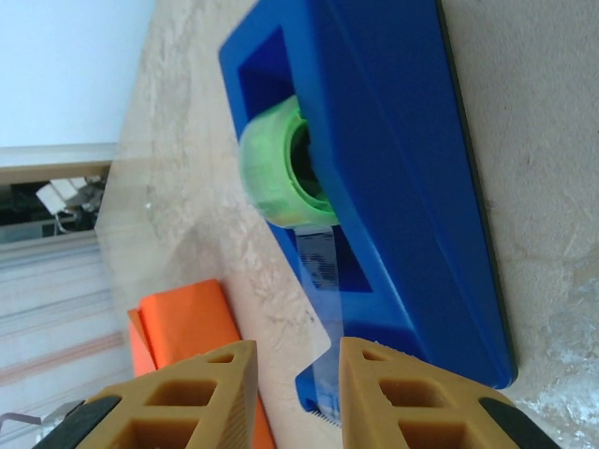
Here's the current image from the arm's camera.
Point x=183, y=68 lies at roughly 33.0 cm from the camera.
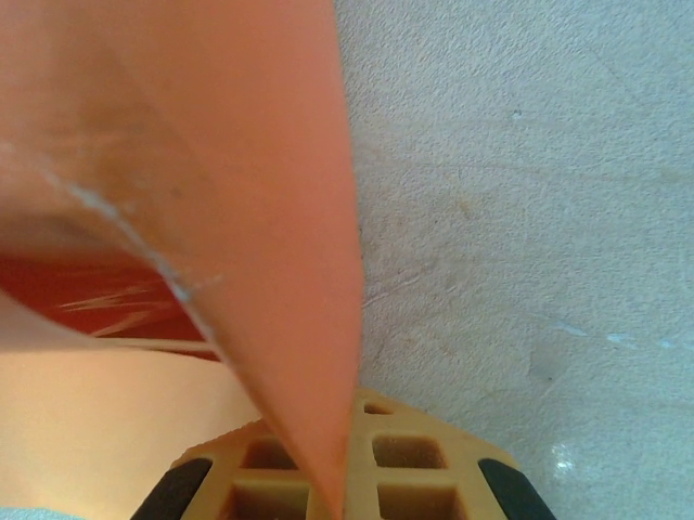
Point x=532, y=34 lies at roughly 8.2 cm from the camera.
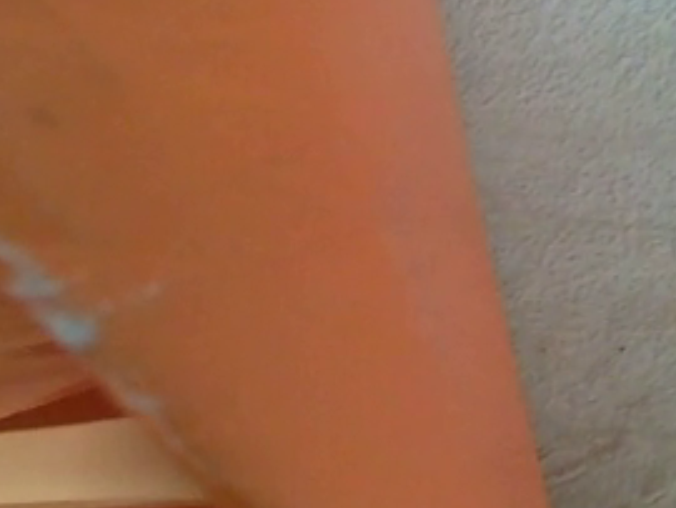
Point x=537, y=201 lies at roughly 9.1 cm from the camera.
